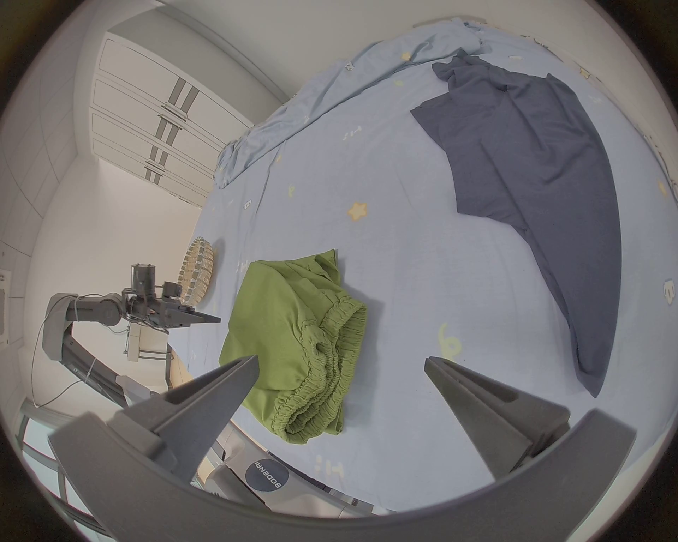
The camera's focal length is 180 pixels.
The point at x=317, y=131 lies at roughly 47.0 centimeters from the camera.
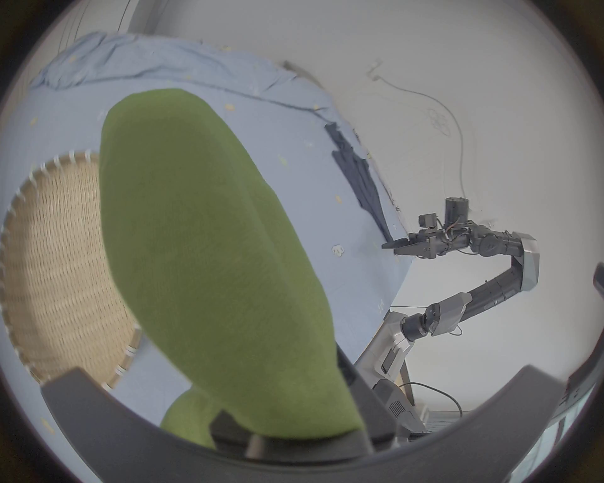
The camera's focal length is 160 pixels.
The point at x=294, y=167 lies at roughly 46.2 centimeters from the camera.
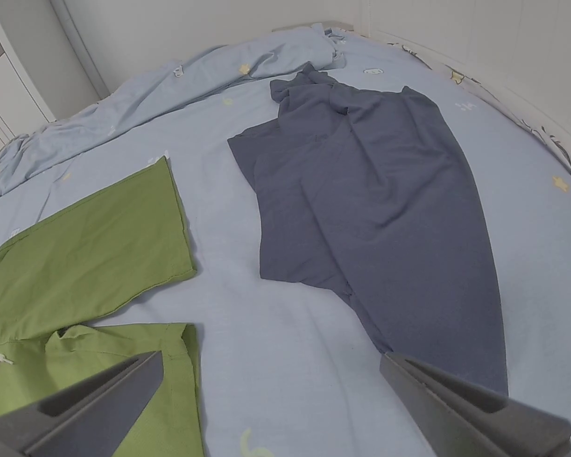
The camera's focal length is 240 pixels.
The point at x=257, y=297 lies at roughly 21.5 centimeters from the camera.
